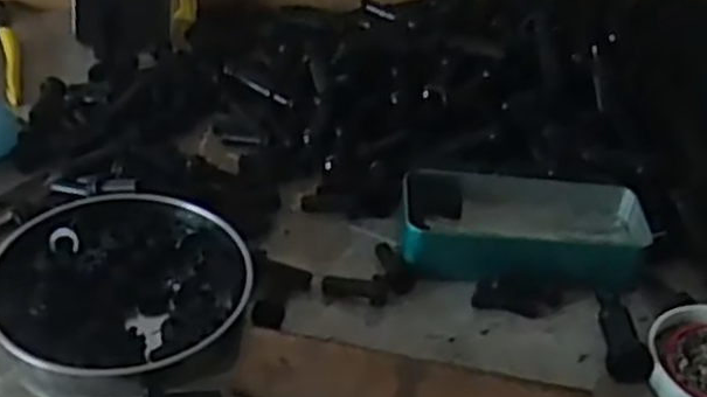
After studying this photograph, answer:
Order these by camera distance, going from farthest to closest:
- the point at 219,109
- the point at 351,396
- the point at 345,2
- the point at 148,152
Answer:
the point at 345,2, the point at 219,109, the point at 148,152, the point at 351,396

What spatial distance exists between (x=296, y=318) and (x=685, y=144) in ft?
1.030

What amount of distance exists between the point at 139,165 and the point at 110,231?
0.272 feet

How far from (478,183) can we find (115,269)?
241 mm

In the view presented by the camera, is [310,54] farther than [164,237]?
Yes

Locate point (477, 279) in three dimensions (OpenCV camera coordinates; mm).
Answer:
(75, 49, 553)

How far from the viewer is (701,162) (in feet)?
2.088

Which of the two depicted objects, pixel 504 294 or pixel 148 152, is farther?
pixel 148 152

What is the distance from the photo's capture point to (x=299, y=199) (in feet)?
2.023

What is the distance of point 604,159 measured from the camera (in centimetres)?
63.8

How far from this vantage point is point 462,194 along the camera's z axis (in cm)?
60.7

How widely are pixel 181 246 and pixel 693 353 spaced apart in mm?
304

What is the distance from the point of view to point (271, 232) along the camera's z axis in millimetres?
592

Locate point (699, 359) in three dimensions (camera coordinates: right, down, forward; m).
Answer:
(0.195, 0.091, 0.515)

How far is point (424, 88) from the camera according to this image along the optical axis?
2.300 feet

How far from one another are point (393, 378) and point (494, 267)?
0.120 metres

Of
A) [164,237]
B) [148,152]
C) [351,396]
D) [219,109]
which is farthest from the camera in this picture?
[219,109]

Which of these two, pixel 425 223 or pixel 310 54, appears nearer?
pixel 425 223

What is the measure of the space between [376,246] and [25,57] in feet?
1.200

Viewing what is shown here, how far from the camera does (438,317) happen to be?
54.3cm

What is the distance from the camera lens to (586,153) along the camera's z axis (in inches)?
25.20

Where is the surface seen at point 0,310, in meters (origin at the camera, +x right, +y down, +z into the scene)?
(-0.186, 0.059, 0.484)

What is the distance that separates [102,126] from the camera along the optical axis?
652 mm
